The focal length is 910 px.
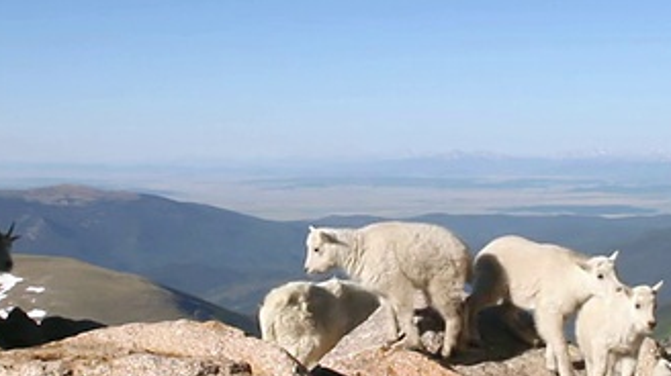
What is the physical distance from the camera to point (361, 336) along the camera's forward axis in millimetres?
15802

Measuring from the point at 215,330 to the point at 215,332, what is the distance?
9cm

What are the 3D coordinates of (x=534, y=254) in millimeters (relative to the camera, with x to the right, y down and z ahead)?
(3203, 1074, 14361)

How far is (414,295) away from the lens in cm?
1410

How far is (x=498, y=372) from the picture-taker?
508 inches

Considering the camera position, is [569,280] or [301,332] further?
[301,332]

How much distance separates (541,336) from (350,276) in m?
3.32

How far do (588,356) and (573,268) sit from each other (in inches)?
55.8

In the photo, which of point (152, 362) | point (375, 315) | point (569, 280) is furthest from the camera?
point (375, 315)

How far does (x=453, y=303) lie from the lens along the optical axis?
13.8m

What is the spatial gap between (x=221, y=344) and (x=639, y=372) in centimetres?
959

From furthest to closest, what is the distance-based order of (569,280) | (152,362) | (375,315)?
1. (375,315)
2. (569,280)
3. (152,362)

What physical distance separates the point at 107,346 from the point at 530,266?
641 centimetres

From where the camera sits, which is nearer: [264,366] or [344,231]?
[264,366]

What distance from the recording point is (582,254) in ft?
49.3

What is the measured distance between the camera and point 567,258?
46.6ft

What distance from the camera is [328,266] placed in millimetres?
15538

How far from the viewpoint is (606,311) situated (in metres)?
12.9

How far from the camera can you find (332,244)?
605 inches

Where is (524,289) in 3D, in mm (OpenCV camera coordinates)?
(2996, 1610, 14168)

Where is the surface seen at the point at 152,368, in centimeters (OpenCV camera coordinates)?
(-219, 219, 1129)

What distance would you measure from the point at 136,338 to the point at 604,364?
6.59 metres
